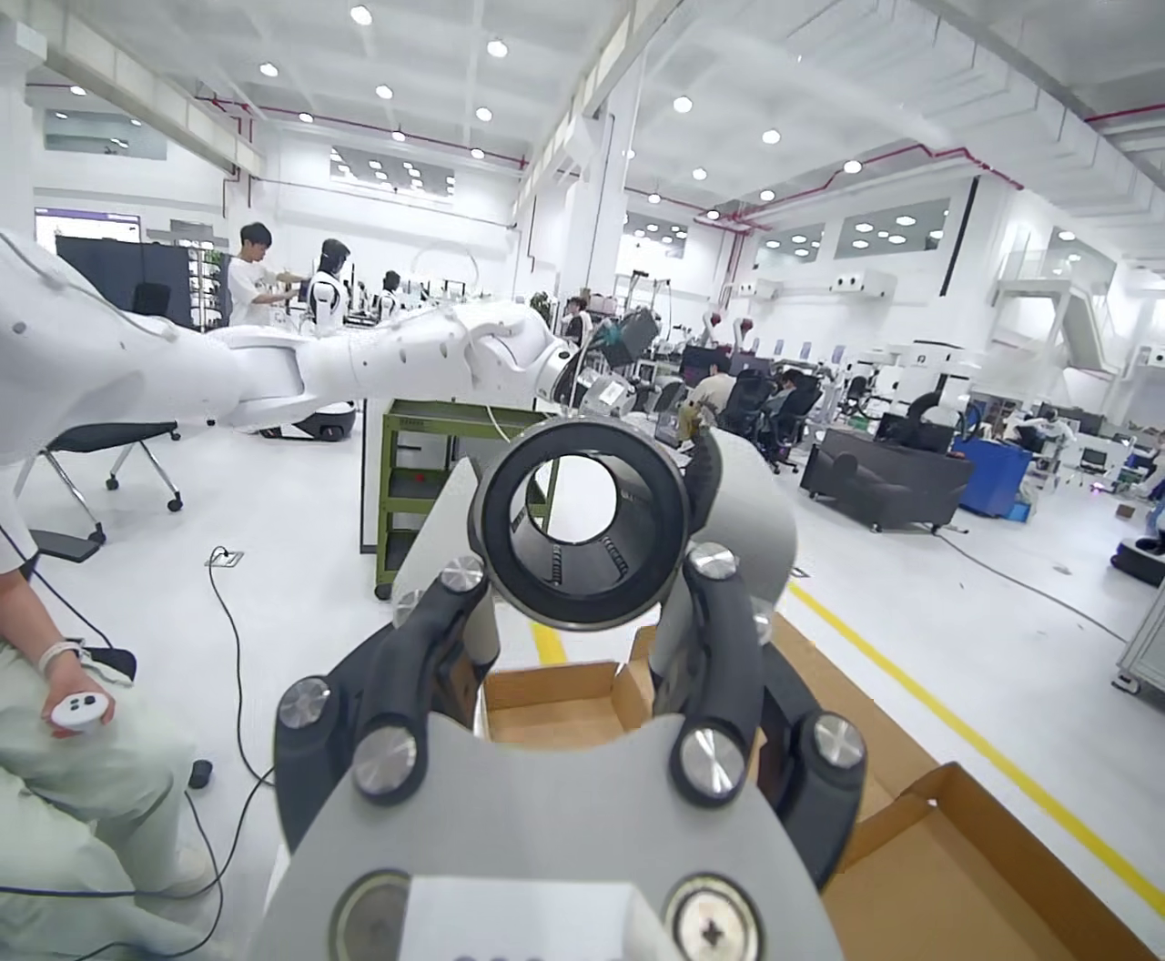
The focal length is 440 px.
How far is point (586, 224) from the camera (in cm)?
404.0
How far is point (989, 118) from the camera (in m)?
2.977
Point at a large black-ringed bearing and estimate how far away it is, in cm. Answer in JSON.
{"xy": [556, 599], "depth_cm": 10.4}
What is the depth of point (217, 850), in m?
0.835
